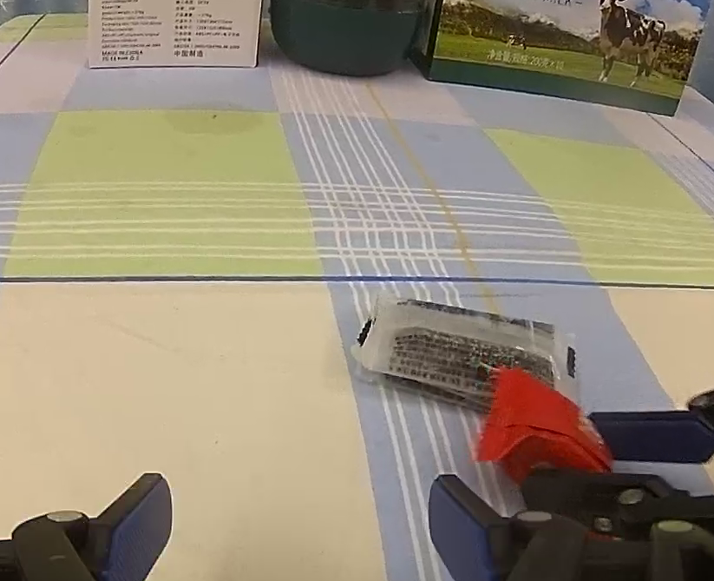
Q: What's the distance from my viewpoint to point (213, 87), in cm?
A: about 43.9 centimetres
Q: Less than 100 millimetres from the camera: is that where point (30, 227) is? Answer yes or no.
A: no
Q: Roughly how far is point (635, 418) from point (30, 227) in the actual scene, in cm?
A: about 27.7 centimetres
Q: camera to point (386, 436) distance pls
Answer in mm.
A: about 230 millimetres
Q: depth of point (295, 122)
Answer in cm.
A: about 41.4 centimetres
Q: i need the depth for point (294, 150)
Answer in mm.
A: about 380 millimetres
